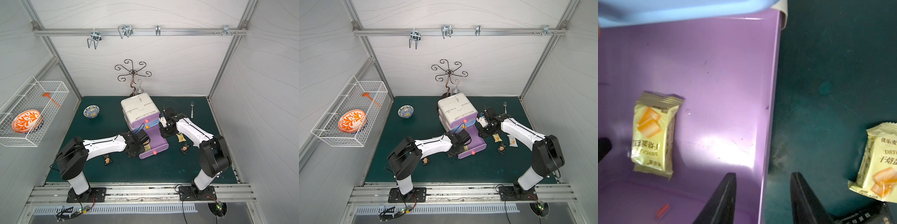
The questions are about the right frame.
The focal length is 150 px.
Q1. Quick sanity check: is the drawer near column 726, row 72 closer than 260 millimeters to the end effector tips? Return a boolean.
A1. True

